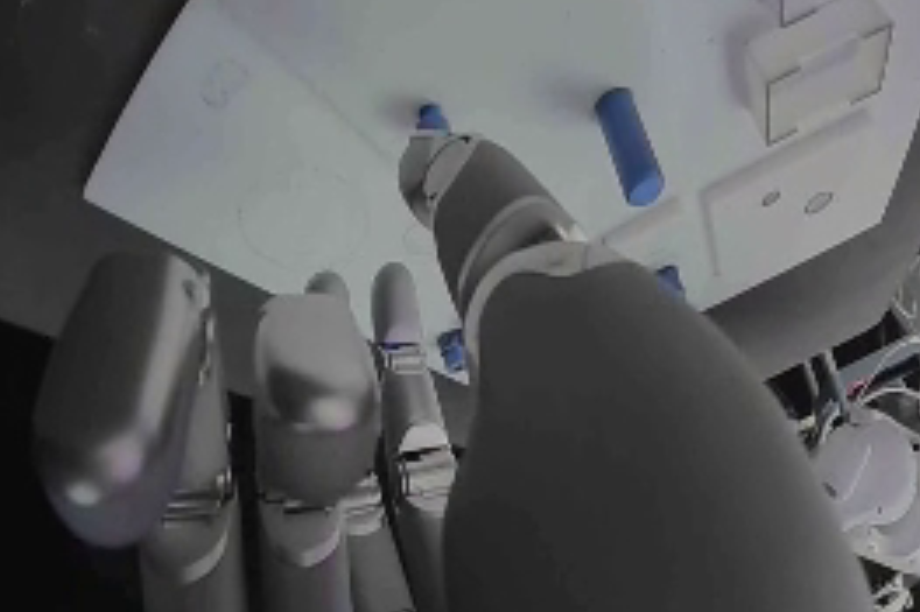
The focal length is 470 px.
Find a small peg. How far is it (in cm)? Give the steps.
Location: (631, 141)
Endpoints: (608, 89), (650, 204)
Size in pixels = √((650 - 608)² + (204 - 89)²) = 122 px
Actual size ≈ 4.0 cm
Distance from the camera = focal length · actual size / size in pixels = 470 · 4.0 / 122 = 15.4 cm
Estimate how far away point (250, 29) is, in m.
0.111
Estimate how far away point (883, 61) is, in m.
0.157
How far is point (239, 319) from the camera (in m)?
0.253
